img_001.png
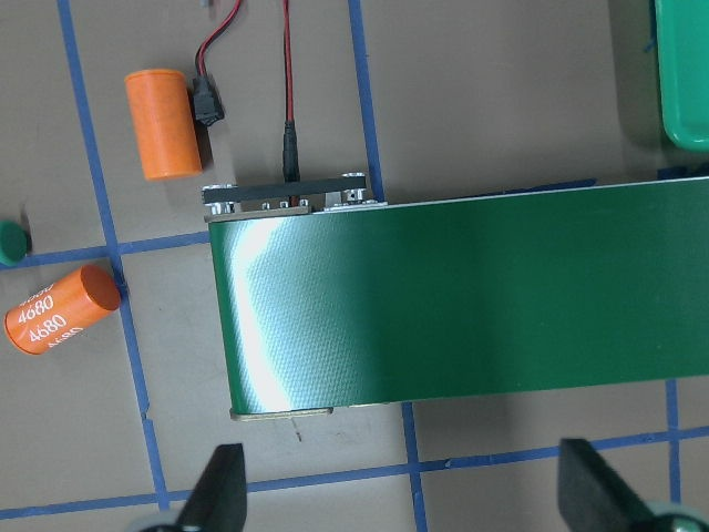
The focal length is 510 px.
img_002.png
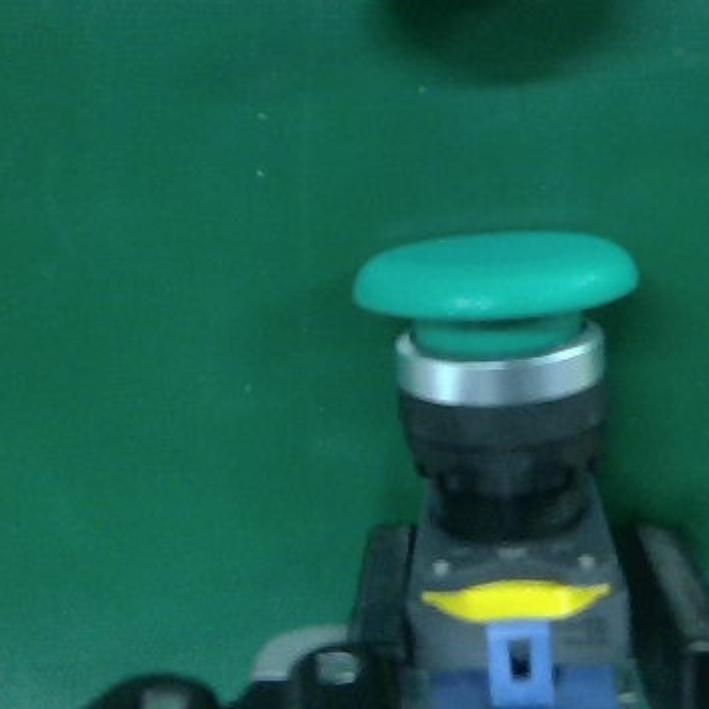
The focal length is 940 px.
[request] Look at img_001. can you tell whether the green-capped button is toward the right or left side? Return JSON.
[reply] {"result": "left"}
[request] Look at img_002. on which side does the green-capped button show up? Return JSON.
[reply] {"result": "right"}
